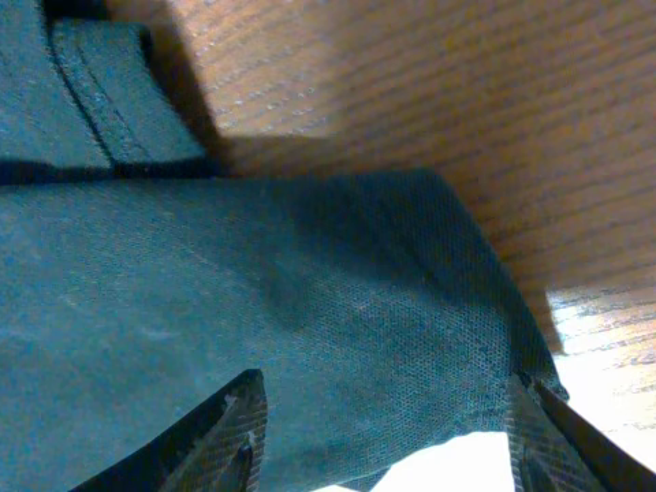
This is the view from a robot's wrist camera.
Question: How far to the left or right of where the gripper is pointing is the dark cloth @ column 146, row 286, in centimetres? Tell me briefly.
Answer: Around 6.5 cm left.

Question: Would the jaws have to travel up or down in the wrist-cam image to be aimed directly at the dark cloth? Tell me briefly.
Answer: Nudge it up.

